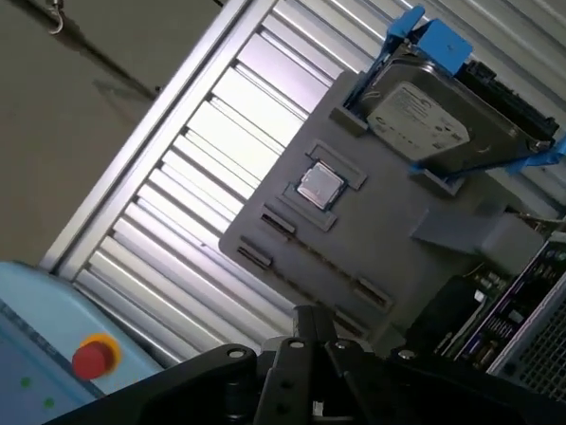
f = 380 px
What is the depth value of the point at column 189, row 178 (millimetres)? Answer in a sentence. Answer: The point at column 189, row 178 lies at roughly 355 millimetres from the camera.
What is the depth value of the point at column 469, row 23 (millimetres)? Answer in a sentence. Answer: The point at column 469, row 23 lies at roughly 350 millimetres from the camera.
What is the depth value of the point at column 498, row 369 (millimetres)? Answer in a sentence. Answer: The point at column 498, row 369 lies at roughly 299 millimetres from the camera.
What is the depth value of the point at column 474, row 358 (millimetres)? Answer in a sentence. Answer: The point at column 474, row 358 lies at roughly 328 millimetres from the camera.
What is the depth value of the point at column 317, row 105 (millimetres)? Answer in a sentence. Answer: The point at column 317, row 105 lies at roughly 346 millimetres from the camera.
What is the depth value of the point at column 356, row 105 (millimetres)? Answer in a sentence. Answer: The point at column 356, row 105 lies at roughly 311 millimetres from the camera.
